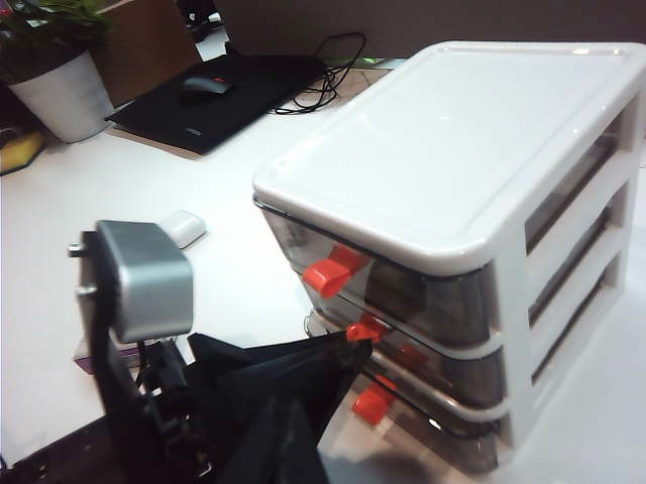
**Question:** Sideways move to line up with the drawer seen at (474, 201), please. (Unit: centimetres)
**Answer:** Right 6.1 centimeters

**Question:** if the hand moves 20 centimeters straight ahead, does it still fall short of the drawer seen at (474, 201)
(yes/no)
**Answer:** No

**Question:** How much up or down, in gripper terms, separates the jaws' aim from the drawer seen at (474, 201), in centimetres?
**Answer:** Up 0.5 centimeters

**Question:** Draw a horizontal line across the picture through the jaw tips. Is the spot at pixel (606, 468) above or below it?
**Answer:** Below

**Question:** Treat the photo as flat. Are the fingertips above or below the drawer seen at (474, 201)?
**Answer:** Below

